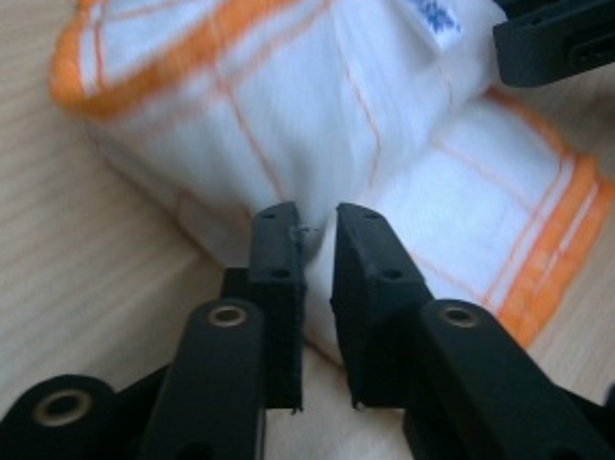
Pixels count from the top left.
The z-distance from the camera to the point at (76, 80) is 0.10m.
The scene depth at the point at (384, 182) is 0.13m.
In this image, the depth of the point at (78, 262) is roughly 0.12m.
The camera is separated from the point at (116, 52) by 0.10m.
The z-distance from the camera to the point at (371, 373) is 0.08m.
From where the picture was taken, the point at (601, 343) is about 0.15m away.
The z-distance from the camera to the point at (48, 356) is 0.10m.
The distance of the point at (601, 343) from the point at (371, 373) is about 0.11m.
